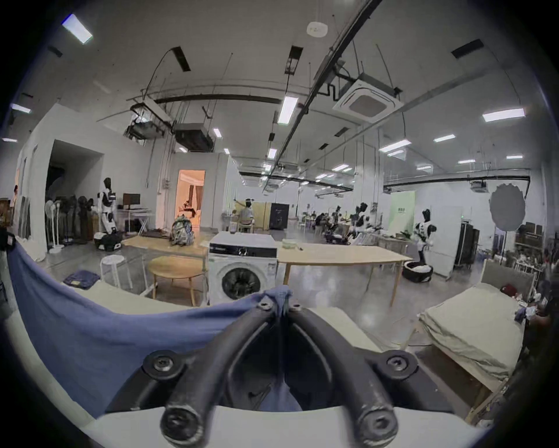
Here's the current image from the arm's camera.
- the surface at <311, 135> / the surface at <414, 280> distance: 7.87m
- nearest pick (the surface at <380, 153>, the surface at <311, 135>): the surface at <380, 153>
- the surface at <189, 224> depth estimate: 1.50m
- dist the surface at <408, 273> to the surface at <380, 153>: 5.33m
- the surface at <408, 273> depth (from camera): 2.74m
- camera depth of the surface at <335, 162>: 7.93m
